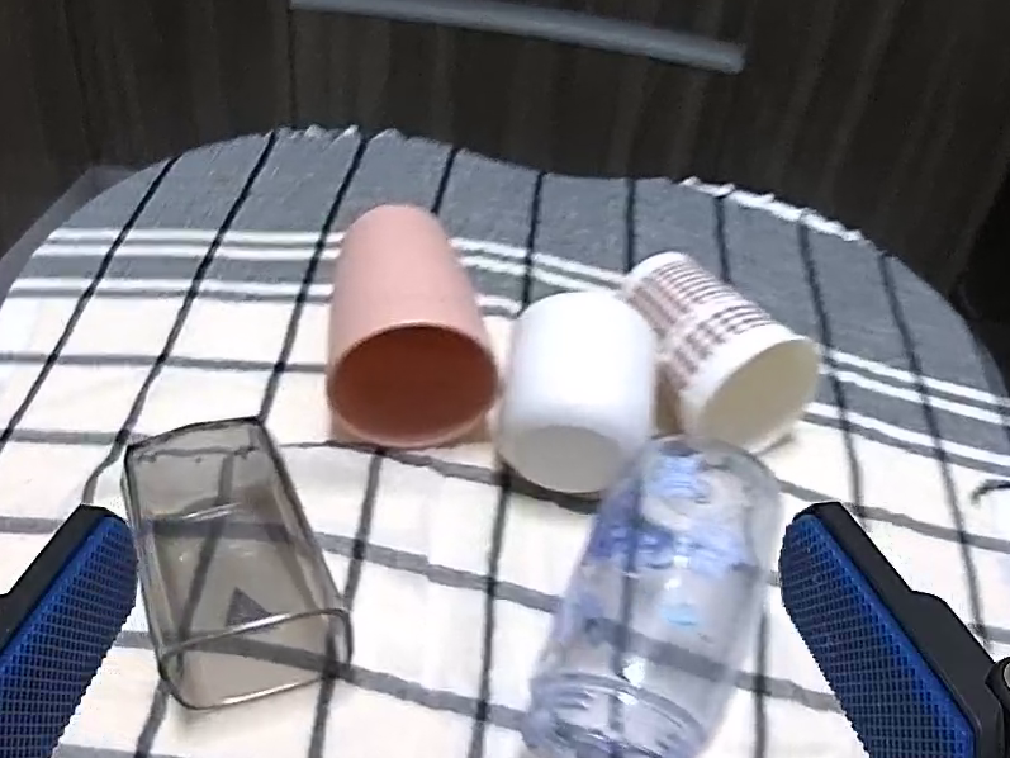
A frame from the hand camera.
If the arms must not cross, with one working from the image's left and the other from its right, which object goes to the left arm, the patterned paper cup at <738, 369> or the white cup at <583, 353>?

the white cup

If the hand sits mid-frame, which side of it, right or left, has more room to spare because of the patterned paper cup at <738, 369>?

left

